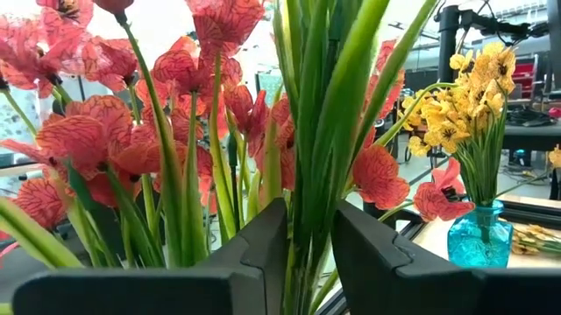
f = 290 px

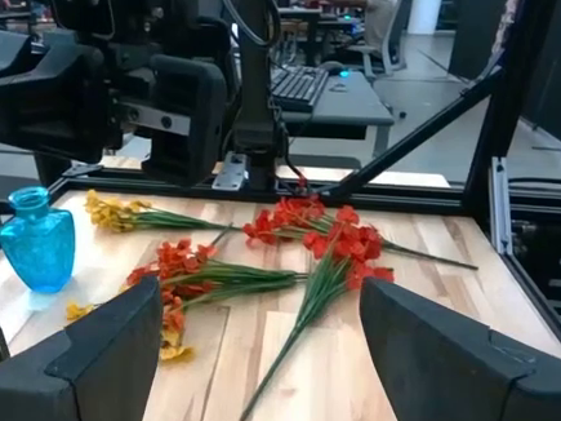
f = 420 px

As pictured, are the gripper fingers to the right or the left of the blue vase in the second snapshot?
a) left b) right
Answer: b
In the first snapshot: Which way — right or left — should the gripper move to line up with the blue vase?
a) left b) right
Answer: b
